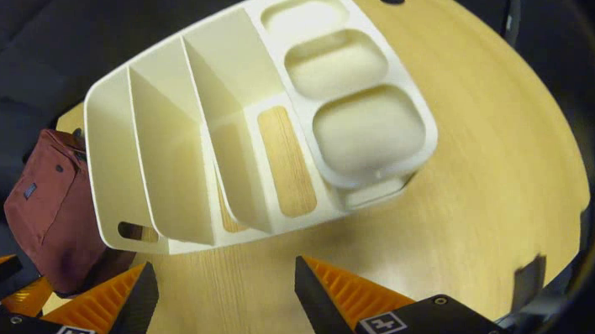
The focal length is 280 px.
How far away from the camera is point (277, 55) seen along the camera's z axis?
0.232 meters

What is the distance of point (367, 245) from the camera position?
330mm

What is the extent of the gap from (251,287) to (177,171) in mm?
204

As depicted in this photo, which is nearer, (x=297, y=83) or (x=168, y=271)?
(x=297, y=83)

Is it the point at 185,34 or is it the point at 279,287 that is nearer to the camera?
the point at 185,34

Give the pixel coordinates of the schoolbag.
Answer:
(55, 212)

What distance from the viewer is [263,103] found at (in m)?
0.392

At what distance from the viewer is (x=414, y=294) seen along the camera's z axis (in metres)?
0.295

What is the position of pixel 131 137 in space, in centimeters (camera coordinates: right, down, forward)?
(-23.8, -4.9, 33.8)

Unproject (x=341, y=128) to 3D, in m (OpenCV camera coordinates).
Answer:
(0.038, -0.035, 0.222)

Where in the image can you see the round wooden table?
(471, 183)

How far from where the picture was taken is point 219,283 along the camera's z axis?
13.36 inches

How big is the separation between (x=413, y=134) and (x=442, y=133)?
19.4 cm

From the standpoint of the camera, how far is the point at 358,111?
22.4 cm

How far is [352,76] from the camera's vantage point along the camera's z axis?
0.756ft

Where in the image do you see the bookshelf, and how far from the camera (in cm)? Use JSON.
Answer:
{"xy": [244, 116], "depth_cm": 39.2}

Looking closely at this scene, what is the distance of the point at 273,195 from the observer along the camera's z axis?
372 millimetres

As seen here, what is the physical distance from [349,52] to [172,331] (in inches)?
18.86

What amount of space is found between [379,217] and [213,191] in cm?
23.7

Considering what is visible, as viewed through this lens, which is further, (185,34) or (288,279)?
(288,279)
